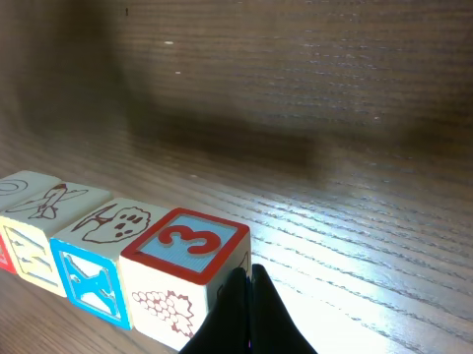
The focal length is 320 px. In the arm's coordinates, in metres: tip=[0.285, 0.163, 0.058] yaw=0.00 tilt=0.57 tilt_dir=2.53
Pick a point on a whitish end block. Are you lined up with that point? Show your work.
Whitish end block: pixel (189, 245)
Where the gripper would land: (305, 233)
Gap right in the picture ≈ -0.016 m
Gap up in the picture ≈ 0.012 m, ignoring height (the point only appears below the landing spot because of the viewpoint)
Picture right, in the arm's axes = (cos(yaw), sin(yaw)) = (cos(0.00), sin(0.00)) = (1.000, 0.000)
Picture up, in the arm's axes = (-sin(yaw), cos(yaw)) = (0.000, 1.000)
Move = gap right · picture right + gap up · picture up = -0.016 · (1.000, 0.000) + 0.012 · (0.000, 1.000) = (-0.016, 0.012) m
Goal = tip + move = (0.285, 0.163) + (-0.016, 0.012) = (0.269, 0.175) m
Length of the move = √((-0.016)² + 0.012²) = 0.02000 m
Lined up (within 0.02 m)? 0.02000 ≥ 0.02, so no
